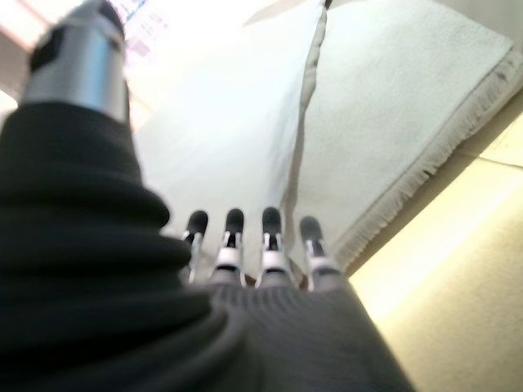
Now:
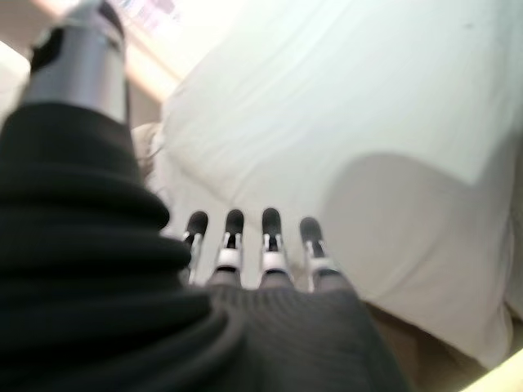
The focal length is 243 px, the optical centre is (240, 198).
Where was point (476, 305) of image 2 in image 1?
hidden
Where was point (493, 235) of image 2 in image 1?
hidden
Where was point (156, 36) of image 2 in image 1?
[132, 72]
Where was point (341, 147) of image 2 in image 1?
[210, 178]
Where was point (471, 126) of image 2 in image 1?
[261, 168]
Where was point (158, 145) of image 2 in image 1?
hidden
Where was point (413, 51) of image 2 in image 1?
[248, 126]
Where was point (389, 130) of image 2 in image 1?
[230, 169]
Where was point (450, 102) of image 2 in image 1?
[255, 156]
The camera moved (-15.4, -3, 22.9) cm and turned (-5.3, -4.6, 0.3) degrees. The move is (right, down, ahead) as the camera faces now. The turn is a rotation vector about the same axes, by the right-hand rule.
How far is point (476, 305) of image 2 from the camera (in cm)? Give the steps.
In image 1: hidden, so can't triangulate
Depth ≈ 24.8 cm
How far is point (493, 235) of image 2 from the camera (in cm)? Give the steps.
In image 1: hidden, so can't triangulate
Depth ≈ 23.6 cm
